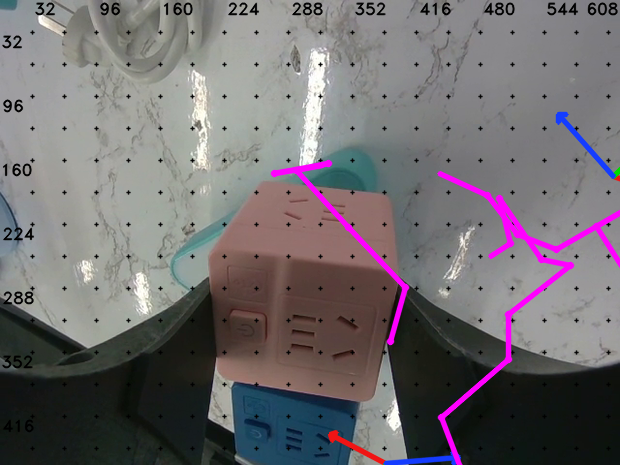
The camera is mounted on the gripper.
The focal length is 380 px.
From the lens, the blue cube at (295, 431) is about 17.2 centimeters away.
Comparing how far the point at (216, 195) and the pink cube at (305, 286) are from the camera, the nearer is the pink cube at (305, 286).
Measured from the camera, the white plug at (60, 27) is 21.6 centimeters away.
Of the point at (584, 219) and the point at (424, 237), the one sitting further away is the point at (424, 237).
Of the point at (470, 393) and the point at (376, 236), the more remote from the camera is the point at (376, 236).
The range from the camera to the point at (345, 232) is 13.0 centimeters.
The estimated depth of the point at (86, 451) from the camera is 6.1 centimeters.
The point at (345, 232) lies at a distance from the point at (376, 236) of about 1.1 centimeters.
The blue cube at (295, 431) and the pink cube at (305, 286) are 9.3 centimeters apart.
